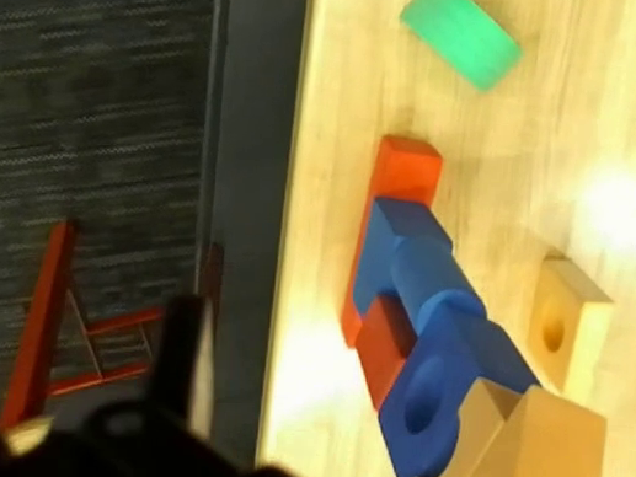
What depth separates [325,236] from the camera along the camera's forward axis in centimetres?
65.0

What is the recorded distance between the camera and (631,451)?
768 mm

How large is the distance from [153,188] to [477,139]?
1061 millimetres

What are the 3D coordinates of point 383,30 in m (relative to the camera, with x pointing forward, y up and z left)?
(0.604, 0.140, -0.043)

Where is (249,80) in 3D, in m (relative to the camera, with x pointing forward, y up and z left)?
(1.570, 0.277, 0.121)

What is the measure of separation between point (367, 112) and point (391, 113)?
17 mm

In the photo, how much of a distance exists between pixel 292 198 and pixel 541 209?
0.18 m

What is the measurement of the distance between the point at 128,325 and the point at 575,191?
3.482 feet

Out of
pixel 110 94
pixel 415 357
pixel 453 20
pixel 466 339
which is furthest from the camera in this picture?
pixel 110 94

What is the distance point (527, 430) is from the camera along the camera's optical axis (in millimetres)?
346

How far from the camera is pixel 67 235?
1.55 m

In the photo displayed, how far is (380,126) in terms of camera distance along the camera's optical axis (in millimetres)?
627

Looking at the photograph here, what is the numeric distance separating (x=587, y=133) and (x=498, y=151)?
2.57 inches

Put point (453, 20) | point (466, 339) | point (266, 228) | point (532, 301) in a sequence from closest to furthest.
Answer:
1. point (466, 339)
2. point (453, 20)
3. point (532, 301)
4. point (266, 228)

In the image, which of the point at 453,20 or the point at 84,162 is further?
the point at 84,162

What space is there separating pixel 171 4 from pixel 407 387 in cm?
118.3

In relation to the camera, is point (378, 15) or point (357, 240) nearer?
point (378, 15)

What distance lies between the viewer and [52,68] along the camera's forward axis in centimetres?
151.3

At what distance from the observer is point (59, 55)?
1.51m

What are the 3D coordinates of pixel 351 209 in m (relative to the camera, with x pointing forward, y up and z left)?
(0.645, 0.021, -0.023)

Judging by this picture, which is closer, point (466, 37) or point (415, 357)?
point (415, 357)

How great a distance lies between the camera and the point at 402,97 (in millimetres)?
622

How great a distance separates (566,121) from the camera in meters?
0.64
